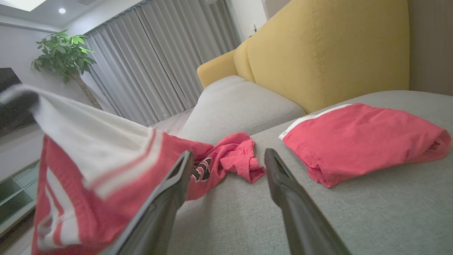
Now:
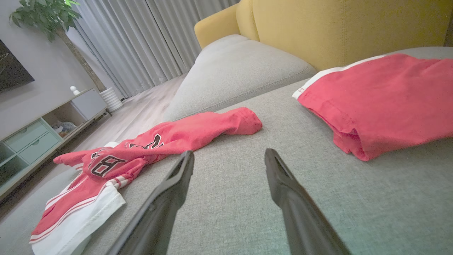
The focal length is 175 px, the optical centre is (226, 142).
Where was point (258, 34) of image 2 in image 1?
[254, 76]
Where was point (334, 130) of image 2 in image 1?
[306, 165]
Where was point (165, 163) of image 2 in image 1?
hidden
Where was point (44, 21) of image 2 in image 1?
[62, 66]
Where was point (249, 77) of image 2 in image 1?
[246, 117]
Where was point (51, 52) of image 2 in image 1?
[65, 93]
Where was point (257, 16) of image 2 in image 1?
[251, 62]
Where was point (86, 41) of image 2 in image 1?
[98, 83]
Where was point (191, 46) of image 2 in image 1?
[193, 85]
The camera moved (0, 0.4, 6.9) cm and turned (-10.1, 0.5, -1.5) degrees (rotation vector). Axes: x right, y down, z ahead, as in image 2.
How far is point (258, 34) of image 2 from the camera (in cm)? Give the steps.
Same point in image 1: (254, 76)
Lens distortion: small
Corrected for the turn = (254, 76) rotated by (10.1, -0.5, 1.5) degrees = (257, 39)
Disparity in y = 39 - 34 = 5 px, too small to triangulate
Estimated depth ≈ 132.8 cm
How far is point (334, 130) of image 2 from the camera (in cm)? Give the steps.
Same point in image 1: (306, 165)
Lens distortion: small
Corrected for the turn = (306, 165) rotated by (10.1, -0.5, 1.5) degrees = (303, 136)
Disparity in x = 303 - 334 = -31 px
Pixels from centre = 303 - 226 = 77 px
Depth = (focal length · move right - pixels from centre · move ahead) / disparity = (175 · 0 - 77 · 6.9) / (-31) = (0 - 531.3) / (-31) = -531.3 / (-31) = 17.1 cm
